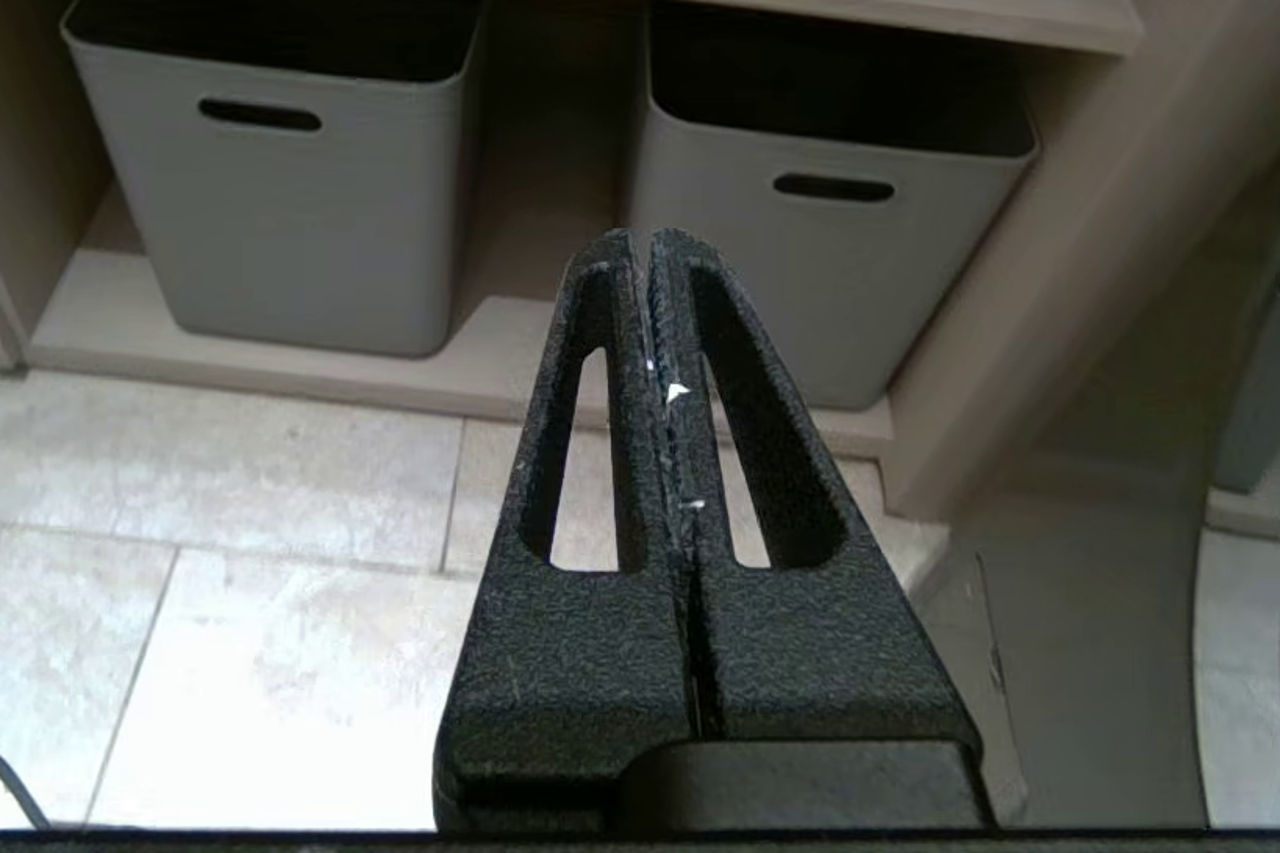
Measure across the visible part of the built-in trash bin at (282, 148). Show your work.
True size ≈ 23.9 cm
Endpoints: (103, 128), (464, 169)
Size in pixels = √((464 - 103)² + (169 - 128)²) = 363 px
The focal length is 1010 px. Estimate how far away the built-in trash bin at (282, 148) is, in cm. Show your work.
Depth = focal length × true size / size in pixels = 1010 × 23.9 / 363 = 66.5 cm
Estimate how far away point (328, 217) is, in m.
0.719
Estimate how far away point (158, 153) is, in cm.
67.8
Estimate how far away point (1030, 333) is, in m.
0.673
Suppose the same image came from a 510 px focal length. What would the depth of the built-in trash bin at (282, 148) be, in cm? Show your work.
Depth = focal length × true size / size in pixels = 510 × 23.9 / 363 = 33.6 cm
